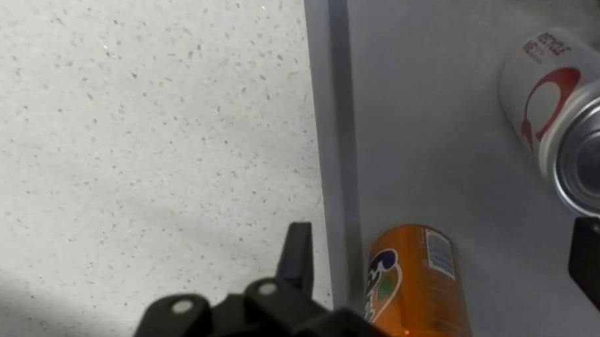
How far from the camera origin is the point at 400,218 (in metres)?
0.301

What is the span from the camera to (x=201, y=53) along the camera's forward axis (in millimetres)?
280

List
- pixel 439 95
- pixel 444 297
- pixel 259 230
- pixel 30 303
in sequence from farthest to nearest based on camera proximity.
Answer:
pixel 30 303 > pixel 259 230 > pixel 439 95 > pixel 444 297

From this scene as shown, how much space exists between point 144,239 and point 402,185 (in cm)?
18.3

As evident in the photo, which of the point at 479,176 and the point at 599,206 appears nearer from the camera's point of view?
the point at 599,206

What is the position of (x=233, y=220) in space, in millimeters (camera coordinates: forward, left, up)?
(327, 44, -35)

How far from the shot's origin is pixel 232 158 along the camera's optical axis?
306 millimetres

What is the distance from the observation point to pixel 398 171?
0.288m

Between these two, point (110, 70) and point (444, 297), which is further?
point (110, 70)

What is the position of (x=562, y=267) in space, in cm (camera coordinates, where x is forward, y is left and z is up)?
(29.8, -17.1, -6.5)

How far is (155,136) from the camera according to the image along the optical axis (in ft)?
1.012

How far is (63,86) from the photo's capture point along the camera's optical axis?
0.304m

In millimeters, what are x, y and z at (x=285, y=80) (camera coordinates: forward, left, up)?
(278, 8, 50)

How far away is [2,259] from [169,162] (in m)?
0.162

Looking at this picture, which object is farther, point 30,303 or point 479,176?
point 30,303

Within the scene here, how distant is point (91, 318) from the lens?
388 mm

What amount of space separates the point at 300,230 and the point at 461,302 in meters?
0.144

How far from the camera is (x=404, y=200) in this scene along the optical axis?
295mm

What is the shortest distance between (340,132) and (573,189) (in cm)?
14.1

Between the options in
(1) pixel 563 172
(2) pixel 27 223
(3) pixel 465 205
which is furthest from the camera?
(2) pixel 27 223

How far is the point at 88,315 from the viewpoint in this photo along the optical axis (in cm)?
38.7

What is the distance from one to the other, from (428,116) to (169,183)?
0.169 metres

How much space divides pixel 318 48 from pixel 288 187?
0.092 m
